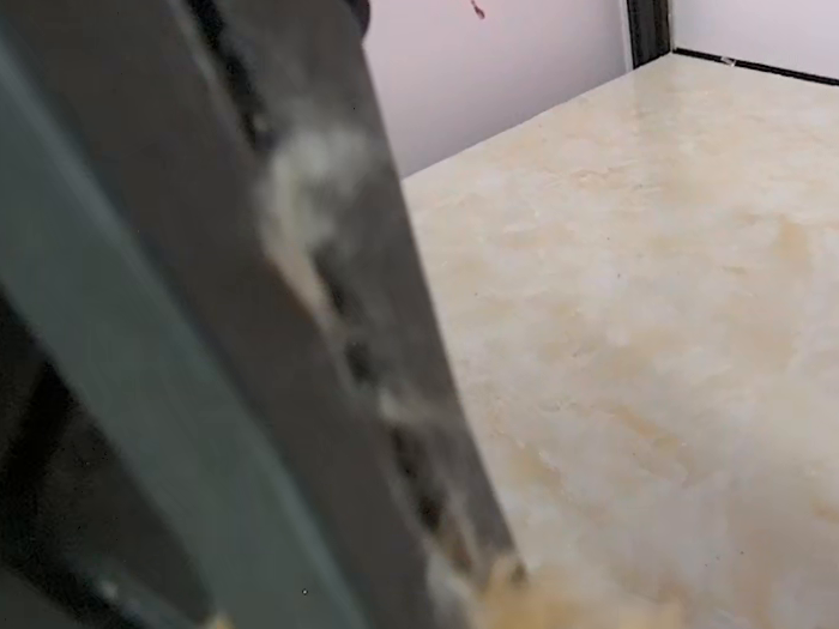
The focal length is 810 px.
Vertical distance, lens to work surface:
25 cm
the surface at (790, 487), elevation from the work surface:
0 cm
